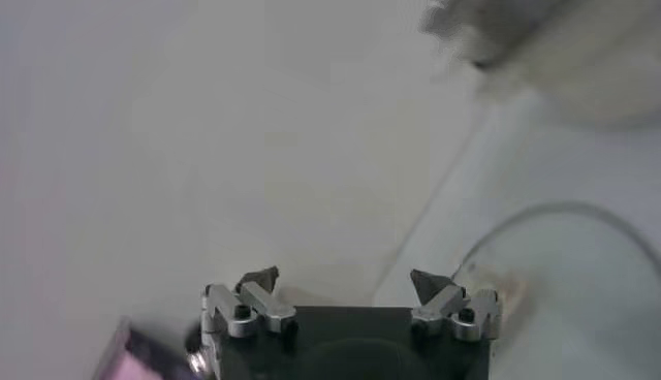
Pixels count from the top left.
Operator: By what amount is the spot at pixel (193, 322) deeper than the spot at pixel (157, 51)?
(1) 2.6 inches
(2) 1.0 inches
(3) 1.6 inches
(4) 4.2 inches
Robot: 4
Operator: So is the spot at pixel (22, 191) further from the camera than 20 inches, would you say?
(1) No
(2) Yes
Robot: 2
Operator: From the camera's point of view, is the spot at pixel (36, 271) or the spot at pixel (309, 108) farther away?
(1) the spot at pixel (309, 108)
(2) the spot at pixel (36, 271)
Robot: 2
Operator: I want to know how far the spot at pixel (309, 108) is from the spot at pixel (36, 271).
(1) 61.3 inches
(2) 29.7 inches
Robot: 2
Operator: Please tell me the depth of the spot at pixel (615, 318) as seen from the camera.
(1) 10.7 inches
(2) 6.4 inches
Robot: 1
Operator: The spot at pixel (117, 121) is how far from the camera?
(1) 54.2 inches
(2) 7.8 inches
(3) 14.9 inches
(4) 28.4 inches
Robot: 4
